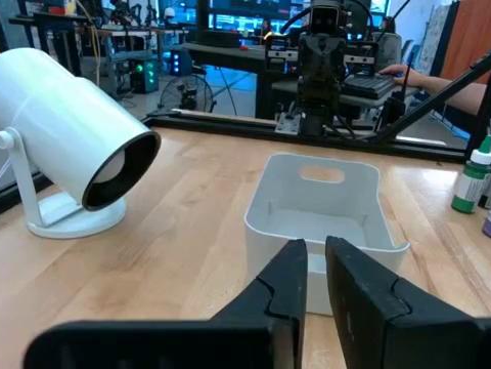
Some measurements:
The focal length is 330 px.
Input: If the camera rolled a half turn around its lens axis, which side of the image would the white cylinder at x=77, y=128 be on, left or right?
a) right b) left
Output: a
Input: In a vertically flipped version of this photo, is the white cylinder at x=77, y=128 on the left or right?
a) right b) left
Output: b
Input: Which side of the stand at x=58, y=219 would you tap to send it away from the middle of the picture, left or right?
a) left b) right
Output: b
